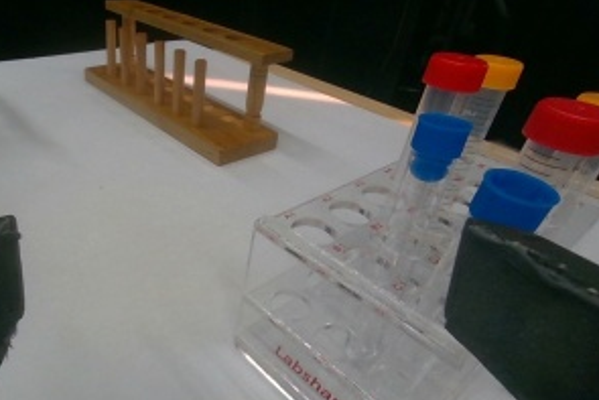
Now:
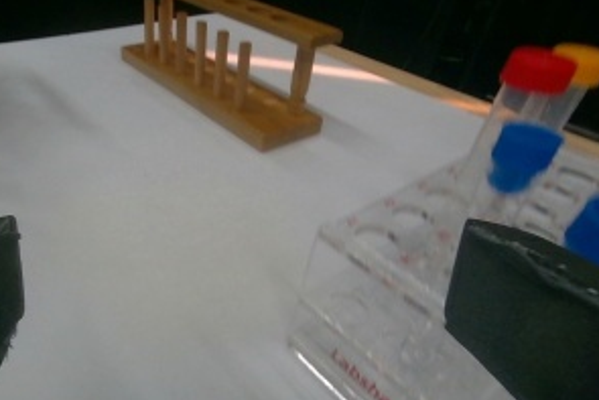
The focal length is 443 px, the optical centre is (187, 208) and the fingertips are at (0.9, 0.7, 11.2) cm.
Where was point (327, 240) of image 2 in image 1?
[265, 233]
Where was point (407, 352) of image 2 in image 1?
[346, 342]
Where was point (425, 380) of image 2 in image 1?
[364, 371]
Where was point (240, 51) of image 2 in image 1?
[196, 69]
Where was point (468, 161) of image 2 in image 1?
[400, 160]
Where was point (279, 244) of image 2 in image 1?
[231, 252]
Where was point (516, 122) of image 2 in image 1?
[432, 113]
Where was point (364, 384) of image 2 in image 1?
[306, 379]
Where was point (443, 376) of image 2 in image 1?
[382, 366]
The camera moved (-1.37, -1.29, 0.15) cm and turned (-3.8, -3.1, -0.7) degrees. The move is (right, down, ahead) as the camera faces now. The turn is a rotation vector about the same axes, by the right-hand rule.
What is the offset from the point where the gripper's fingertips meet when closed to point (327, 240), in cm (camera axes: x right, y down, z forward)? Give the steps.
Same point in image 1: (265, 233)
Lens distortion: small
Without the rotation = (265, 233) rotated by (3.8, 3.1, 0.7) degrees = (290, 205)
Parallax in x = 290 − 327 = -37 px
Pixels from centre = 290 − 187 = 103 px
Depth = (focal length × move right − pixels from centre × move ahead) ÷ parallax = (443 × (-1.37) − 103 × 0.15) ÷ (-37) = (-606.91 − 15.45) ÷ (-37) = -622.36 ÷ (-37) = 16.8 cm
Right of the camera = (x − centre x) × depth ÷ focal length = (327 − 187) × 16.8 ÷ 443 = 5.3 cm
Down from the camera = (y − centre y) × depth ÷ focal length = (240 − 208) × 16.8 ÷ 443 = 1.2 cm
From the fingertips = (right, down, depth) − fingertips = (5.3, 1.2, 16.8) − (0.9, 0.7, 11.2) = (4.4, 0.5, 5.6) cm
Between the fingers? no
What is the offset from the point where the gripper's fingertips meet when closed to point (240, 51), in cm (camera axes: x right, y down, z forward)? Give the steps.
Same point in image 1: (196, 69)
Lens distortion: small
Without the rotation = (196, 69) rotated by (3.8, 3.1, 0.7) degrees = (222, 36)
Parallax in x = 222 − 240 = -18 px
Pixels from centre = 222 − 187 = 35 px
Depth = (focal length × move right − pixels from centre × move ahead) ÷ parallax = (443 × (-1.37) − 35 × 0.15) ÷ (-18) = (-606.91 − 5.25) ÷ (-18) = -612.16 ÷ (-18) = 34.0 cm
Right of the camera = (x − centre x) × depth ÷ focal length = (240 − 187) × 34.0 ÷ 443 = 4.1 cm
Down from the camera = (y − centre y) × depth ÷ focal length = (51 − 208) × 34.0 ÷ 443 = -12.0 cm
From the fingertips = (right, down, depth) − fingertips = (4.1, -12.0, 34.0) − (0.9, 0.7, 11.2) = (3.2, -12.7, 22.8) cm
Between the fingers? no
